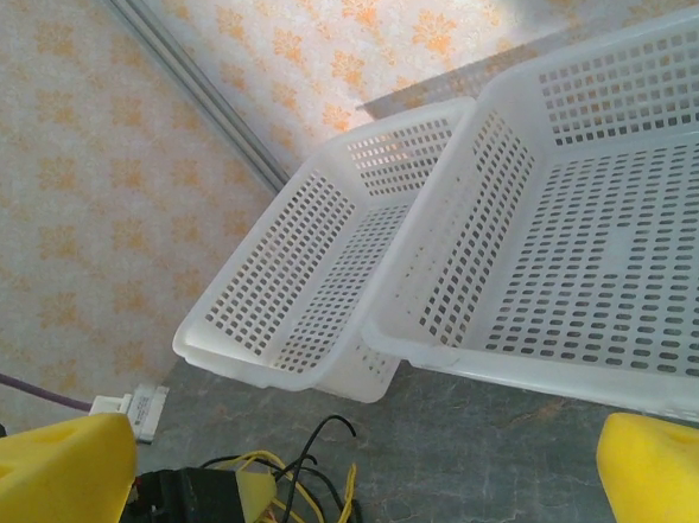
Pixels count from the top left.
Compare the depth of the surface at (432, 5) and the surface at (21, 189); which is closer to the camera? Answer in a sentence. When the surface at (432, 5) and the surface at (21, 189) are compared by distance to the camera, the closer is the surface at (432, 5).
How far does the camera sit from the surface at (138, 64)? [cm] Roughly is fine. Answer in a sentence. The picture puts the surface at (138, 64) at a depth of 73 centimeters.
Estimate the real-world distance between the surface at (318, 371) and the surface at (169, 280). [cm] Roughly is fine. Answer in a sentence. From the surface at (318, 371) to the surface at (169, 280) it is 52 centimeters.
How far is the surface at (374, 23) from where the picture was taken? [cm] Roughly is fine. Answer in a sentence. From where the picture was taken, the surface at (374, 23) is about 55 centimeters away.
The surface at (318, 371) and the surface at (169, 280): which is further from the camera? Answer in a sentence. As for the surface at (318, 371) and the surface at (169, 280), the farther away is the surface at (169, 280).
